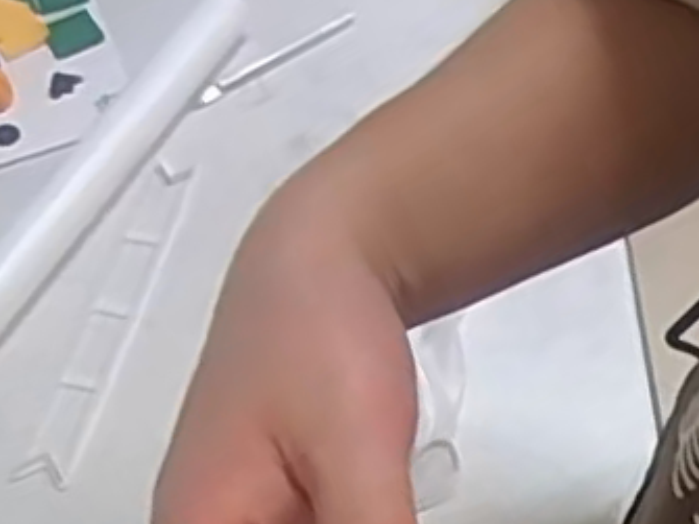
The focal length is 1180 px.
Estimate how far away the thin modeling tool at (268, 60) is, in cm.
84.0
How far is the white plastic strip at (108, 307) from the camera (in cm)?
73.4
